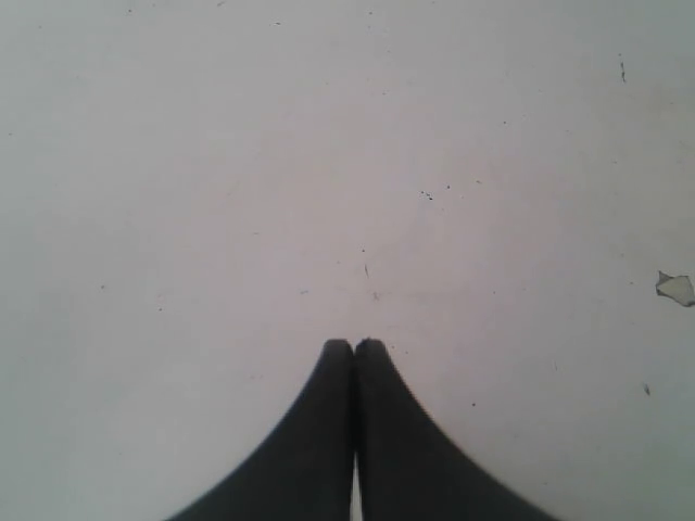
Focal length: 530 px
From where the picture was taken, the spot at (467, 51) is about 17.3 inches away.
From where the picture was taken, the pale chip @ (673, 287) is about 11.9 inches away.
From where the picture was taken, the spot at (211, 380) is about 9.5 inches away.
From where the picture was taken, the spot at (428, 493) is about 2.5 inches away.
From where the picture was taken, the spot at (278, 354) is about 9.9 inches away.
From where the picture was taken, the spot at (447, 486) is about 2.6 inches away.
